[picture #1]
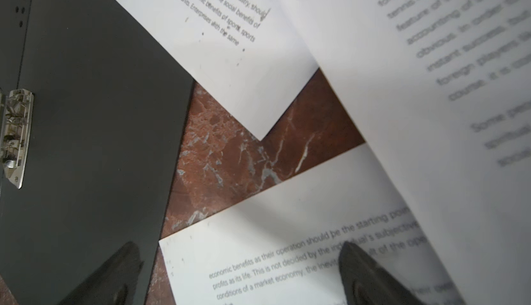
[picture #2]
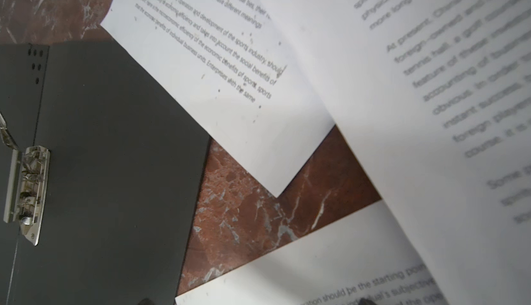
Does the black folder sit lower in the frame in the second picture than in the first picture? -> yes
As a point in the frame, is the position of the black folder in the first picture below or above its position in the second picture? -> above
